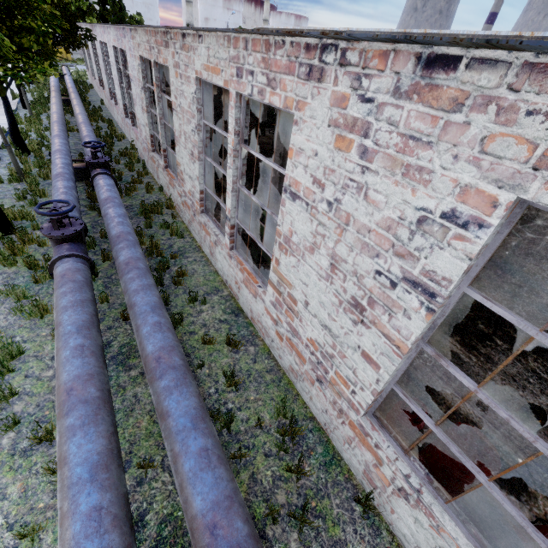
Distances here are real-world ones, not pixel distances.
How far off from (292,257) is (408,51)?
2670mm

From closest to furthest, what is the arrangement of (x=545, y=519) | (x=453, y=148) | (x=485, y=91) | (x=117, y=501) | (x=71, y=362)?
(x=485, y=91) → (x=453, y=148) → (x=117, y=501) → (x=71, y=362) → (x=545, y=519)

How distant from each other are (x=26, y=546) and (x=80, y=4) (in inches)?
2794

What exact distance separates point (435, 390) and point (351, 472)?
96.2 inches

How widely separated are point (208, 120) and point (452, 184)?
233 inches

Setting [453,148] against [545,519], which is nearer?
[453,148]

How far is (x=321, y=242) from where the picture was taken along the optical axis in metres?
3.57

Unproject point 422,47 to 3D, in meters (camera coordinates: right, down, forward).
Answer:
(1.12, -1.71, 2.07)

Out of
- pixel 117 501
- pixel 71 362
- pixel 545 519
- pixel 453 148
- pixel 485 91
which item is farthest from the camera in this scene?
pixel 545 519

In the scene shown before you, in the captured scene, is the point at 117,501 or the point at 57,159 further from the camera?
the point at 57,159

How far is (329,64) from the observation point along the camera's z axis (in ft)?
9.25

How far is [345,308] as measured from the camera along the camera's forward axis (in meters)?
3.47

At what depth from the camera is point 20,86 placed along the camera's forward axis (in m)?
5.73

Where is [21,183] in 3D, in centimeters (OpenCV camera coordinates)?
(-922, -330, 1002)

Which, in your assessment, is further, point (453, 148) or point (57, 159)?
point (57, 159)

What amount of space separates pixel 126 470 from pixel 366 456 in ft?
11.0

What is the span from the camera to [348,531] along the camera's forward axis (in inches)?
144

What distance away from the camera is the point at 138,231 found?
320 inches

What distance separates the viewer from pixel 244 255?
639cm

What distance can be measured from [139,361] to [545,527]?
21.8 ft

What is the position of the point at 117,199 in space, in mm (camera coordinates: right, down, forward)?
(-4228, -2004, 7414)

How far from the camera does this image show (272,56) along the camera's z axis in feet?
11.6

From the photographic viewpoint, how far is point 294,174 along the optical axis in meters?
3.72
